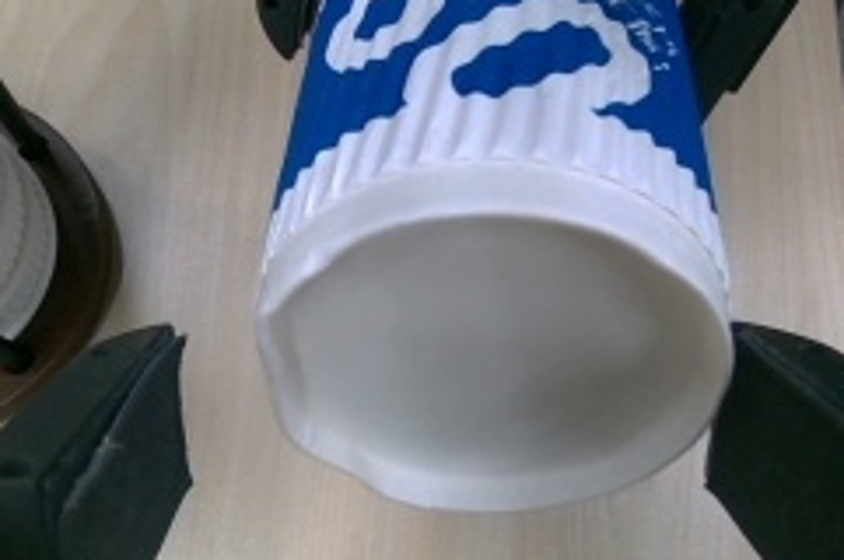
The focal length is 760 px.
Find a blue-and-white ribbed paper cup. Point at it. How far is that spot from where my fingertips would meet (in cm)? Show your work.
Where the fingertips would meet: pixel (445, 365), depth ≈ 11.2 cm
Blue-and-white ribbed paper cup: pixel (495, 323), depth ≈ 8.8 cm
Ahead = object depth - fingertip depth = 8.8 - 11.2 = -2.4 cm
Right of the fingertips ≈ 0.4 cm
Down from the fingertips ≈ -0.6 cm
Total distance = sqrt(ahead^2 + right^2 + down^2) = sqrt((-2.4)^2 + 0.4^2 + (-0.6)^2) = 2.5 cm
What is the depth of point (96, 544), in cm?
7.2
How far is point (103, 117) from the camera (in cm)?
24.0
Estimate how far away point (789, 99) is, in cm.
25.6
